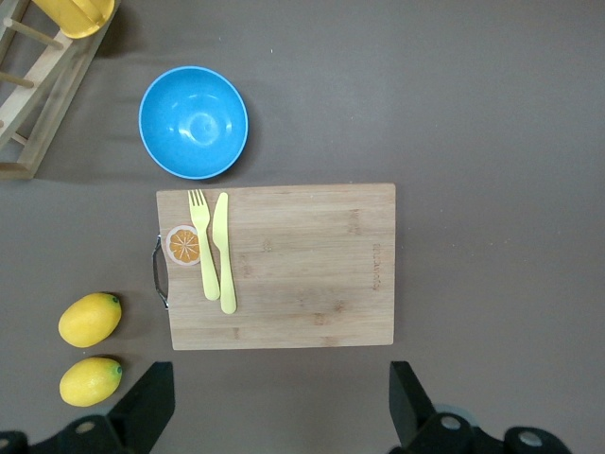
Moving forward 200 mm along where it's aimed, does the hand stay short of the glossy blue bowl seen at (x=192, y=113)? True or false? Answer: true
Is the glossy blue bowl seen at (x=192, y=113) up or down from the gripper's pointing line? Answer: up
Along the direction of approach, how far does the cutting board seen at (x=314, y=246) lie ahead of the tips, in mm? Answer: 354
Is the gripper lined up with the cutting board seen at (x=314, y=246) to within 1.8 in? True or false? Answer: true
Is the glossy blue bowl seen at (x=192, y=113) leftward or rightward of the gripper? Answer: left
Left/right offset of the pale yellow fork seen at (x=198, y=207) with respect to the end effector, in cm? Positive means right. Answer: -13.7
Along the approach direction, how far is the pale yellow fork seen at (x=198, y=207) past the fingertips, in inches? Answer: 13.6
